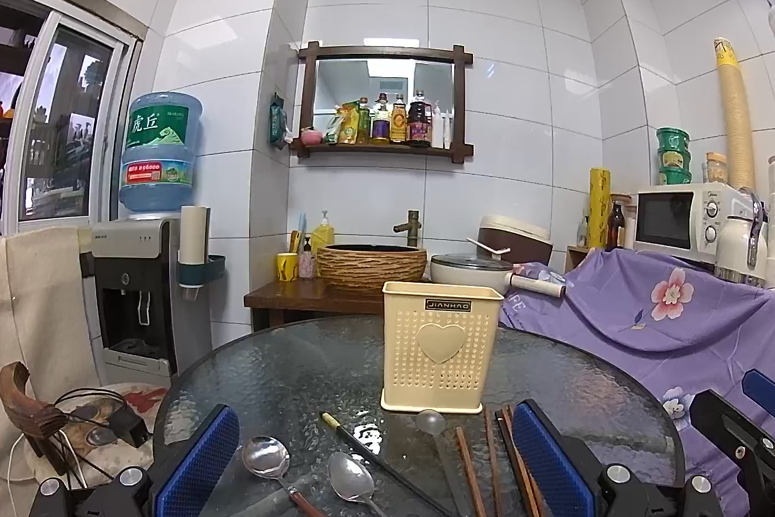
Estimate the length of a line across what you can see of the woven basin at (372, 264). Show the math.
True size ≈ 35.3 cm
Opposite edges: (318, 266), (424, 269)
Size in the image = sqrt((424 - 318)^2 + (269 - 266)^2) = 106 px
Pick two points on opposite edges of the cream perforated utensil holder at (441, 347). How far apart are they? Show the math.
True size ≈ 13.0 cm
Opposite edges: (384, 346), (491, 350)
Size in the image = sqrt((491 - 384)^2 + (350 - 346)^2) = 107 px
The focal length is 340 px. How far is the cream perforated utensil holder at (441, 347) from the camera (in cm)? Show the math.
Distance from the camera = focal length * true size / size in the image = 340 * 13.0 / 107 = 41.3 cm
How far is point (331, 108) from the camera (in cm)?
131.9
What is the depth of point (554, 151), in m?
1.300
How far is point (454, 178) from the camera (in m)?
1.363
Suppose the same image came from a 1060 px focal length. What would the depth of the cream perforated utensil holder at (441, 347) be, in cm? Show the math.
Distance from the camera = focal length * true size / size in the image = 1060 * 13.0 / 107 = 128.8 cm
